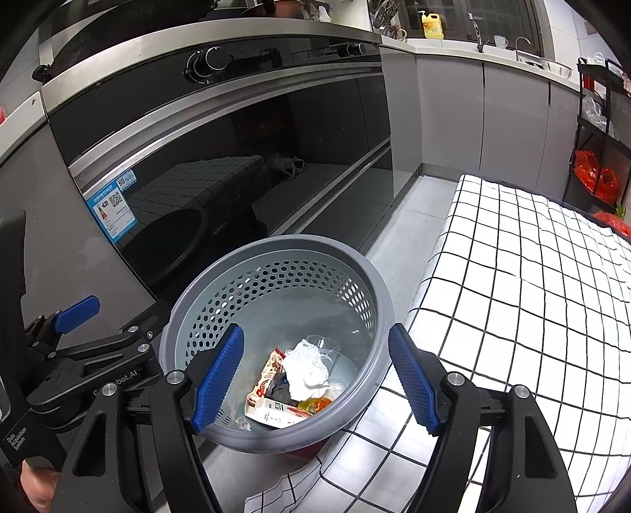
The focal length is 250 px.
which one closer to camera, the tissue near x=307, y=368 or the point at x=109, y=201? Answer in a sentence.

The point at x=109, y=201 sits closer.

How far from the camera would you say the point at x=277, y=177 is? Tell me briefly.

0.444 m.

Distance of the point at x=396, y=102 from the lens? Answer in a sentence.

The depth is 0.797 m.

